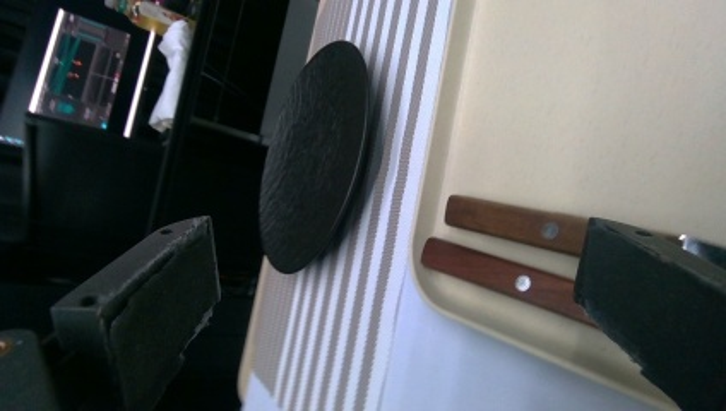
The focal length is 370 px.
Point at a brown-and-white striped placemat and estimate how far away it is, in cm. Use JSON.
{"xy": [326, 310], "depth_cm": 29.5}
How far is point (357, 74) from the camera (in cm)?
28.6
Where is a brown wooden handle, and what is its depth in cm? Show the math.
Location: (553, 232)
Edge pixels: (512, 239), (518, 207)
Size in the image = √((518 − 512)² + (239 − 207)²) = 33 px
Physical size ≈ 1.3 cm
Distance from the camera = focal length × physical size ÷ size in the image = 370 × 1.3 ÷ 33 = 14.6 cm
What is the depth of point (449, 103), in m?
0.209
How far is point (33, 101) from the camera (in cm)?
119.2
